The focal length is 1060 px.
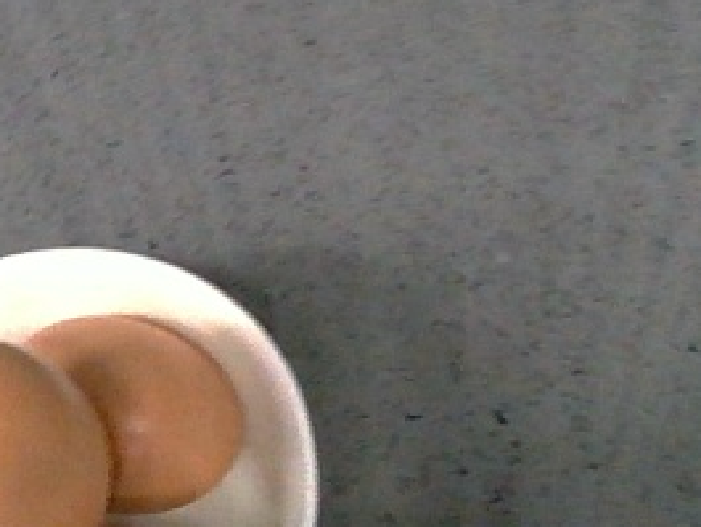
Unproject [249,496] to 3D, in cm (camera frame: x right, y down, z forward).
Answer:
(-2.3, 5.2, 24.6)

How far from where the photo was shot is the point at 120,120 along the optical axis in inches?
13.29

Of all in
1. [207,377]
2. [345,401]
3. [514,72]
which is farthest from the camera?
[514,72]

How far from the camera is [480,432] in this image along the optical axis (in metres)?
0.27

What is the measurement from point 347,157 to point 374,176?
11 millimetres

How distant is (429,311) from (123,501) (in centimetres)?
9.9

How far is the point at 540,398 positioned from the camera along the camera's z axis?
272 mm

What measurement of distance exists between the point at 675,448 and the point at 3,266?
16.5 cm

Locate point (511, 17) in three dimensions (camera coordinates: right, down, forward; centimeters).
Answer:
(5.4, -8.3, 35.2)

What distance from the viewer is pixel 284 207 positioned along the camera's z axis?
0.31 metres

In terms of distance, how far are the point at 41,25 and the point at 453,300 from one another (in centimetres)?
18.7

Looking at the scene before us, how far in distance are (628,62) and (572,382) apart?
117 millimetres

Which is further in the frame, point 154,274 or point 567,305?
point 567,305

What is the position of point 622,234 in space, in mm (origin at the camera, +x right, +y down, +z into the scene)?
(75, -9, 299)

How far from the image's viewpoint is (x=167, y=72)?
0.35 m

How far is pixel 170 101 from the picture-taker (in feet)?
1.12

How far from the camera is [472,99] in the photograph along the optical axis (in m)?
0.33

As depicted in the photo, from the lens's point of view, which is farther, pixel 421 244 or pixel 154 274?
pixel 421 244

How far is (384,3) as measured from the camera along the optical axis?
362 millimetres

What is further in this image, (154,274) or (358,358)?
(358,358)

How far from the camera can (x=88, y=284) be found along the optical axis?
0.24 metres

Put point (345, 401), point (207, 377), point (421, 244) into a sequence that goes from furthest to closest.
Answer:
point (421, 244) → point (345, 401) → point (207, 377)

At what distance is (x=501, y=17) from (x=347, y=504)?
17.6 centimetres
